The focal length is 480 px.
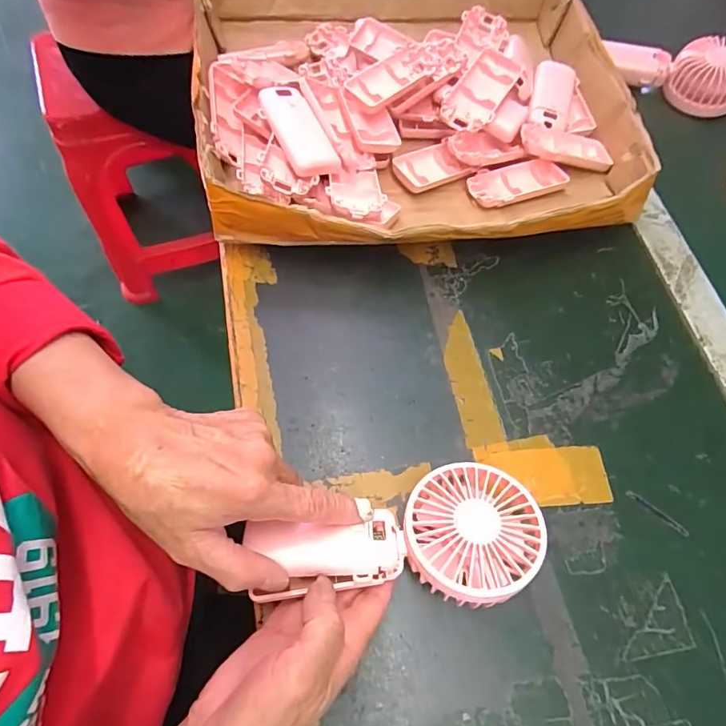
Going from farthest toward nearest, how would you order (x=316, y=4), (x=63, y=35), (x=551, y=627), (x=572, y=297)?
1. (x=63, y=35)
2. (x=316, y=4)
3. (x=572, y=297)
4. (x=551, y=627)

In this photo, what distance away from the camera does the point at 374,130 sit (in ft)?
1.524

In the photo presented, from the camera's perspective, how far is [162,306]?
48.45 inches

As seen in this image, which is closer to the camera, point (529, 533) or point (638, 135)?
point (529, 533)

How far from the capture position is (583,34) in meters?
0.524

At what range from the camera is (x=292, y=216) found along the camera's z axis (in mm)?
390

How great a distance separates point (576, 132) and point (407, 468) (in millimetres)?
403

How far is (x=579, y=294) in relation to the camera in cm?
43.5

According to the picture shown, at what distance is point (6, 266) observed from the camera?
299mm

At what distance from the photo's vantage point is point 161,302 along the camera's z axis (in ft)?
4.034

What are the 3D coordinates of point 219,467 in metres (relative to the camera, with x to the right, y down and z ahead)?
(-0.075, 0.056, 0.252)

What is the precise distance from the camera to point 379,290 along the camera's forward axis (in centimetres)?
43.1

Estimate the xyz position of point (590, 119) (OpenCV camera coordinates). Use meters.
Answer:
(0.243, -0.256, 0.512)

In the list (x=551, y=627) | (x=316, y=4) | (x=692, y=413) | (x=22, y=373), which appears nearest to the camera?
(x=22, y=373)

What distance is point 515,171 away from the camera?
0.479m

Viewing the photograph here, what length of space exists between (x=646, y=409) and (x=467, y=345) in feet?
0.514

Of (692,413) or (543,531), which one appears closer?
(543,531)

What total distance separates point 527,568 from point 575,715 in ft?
0.351

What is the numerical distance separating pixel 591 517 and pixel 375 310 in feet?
0.792

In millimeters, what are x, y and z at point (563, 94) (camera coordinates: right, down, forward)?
(215, -283, 516)

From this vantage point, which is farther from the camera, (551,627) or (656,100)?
(656,100)

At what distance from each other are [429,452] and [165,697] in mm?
256

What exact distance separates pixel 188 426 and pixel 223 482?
4.0 centimetres
